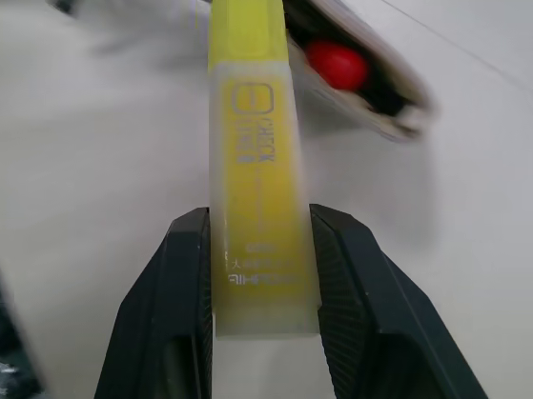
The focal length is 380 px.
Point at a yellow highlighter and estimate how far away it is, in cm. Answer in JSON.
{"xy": [264, 282], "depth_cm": 8.0}
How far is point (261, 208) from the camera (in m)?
0.088
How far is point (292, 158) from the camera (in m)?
0.095
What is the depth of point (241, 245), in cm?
8.4
